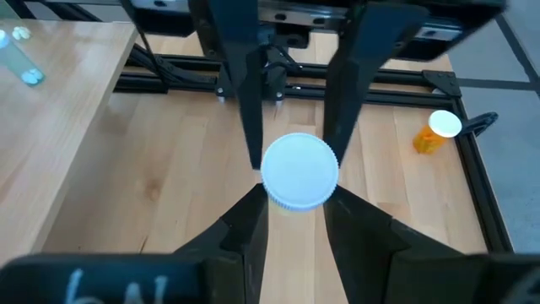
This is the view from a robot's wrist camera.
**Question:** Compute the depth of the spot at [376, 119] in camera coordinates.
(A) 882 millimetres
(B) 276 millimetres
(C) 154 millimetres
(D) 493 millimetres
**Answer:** D

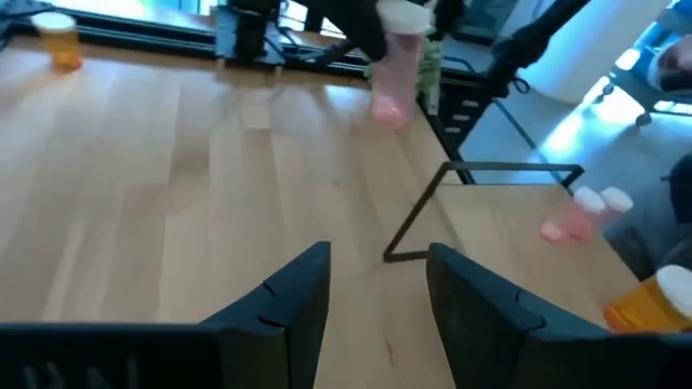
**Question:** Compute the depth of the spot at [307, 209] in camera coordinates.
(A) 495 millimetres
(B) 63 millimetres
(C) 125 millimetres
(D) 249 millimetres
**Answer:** A

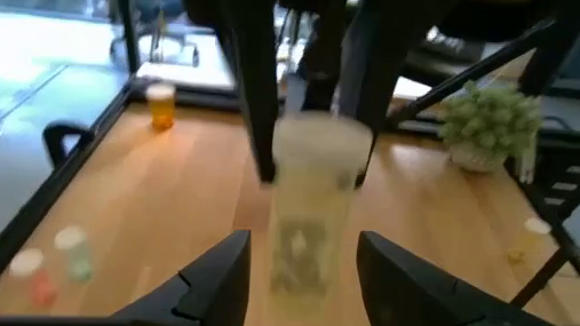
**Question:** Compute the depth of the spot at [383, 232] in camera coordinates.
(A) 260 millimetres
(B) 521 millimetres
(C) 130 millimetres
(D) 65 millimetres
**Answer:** B

